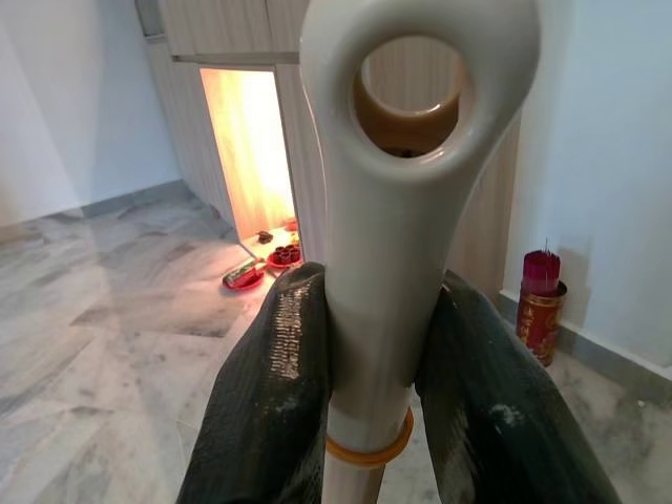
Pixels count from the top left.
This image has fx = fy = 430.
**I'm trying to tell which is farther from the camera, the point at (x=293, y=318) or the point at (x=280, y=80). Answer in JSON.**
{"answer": "point at (x=280, y=80)"}

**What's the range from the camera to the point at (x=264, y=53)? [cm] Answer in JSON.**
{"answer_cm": 103.2}

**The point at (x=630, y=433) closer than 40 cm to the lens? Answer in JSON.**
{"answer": false}

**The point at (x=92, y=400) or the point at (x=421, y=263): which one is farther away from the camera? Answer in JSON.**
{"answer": "point at (x=92, y=400)"}

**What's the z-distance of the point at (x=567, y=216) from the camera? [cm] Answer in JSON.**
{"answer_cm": 96.8}

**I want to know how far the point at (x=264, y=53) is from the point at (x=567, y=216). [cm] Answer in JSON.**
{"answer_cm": 80.9}

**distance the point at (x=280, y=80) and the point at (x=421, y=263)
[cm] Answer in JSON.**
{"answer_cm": 101.0}

